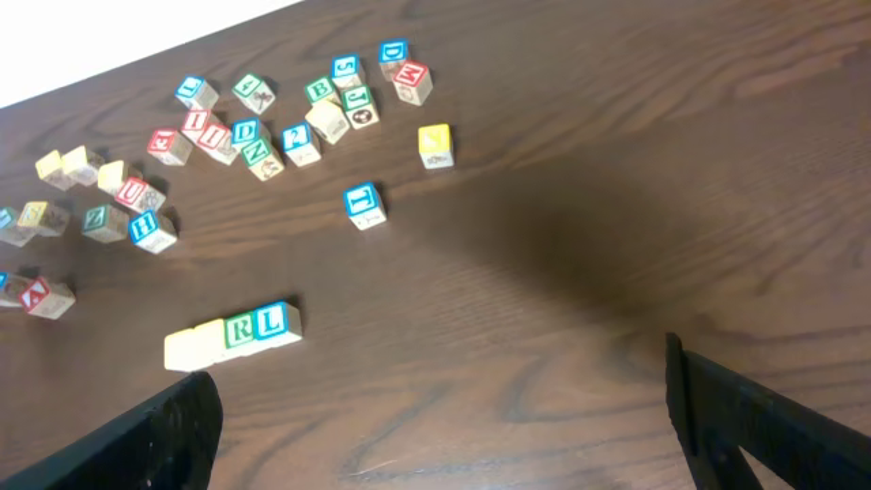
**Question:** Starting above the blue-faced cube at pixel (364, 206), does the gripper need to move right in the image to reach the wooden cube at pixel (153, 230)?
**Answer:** No.

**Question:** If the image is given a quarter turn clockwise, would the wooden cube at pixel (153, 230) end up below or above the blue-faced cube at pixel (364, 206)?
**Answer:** Above.

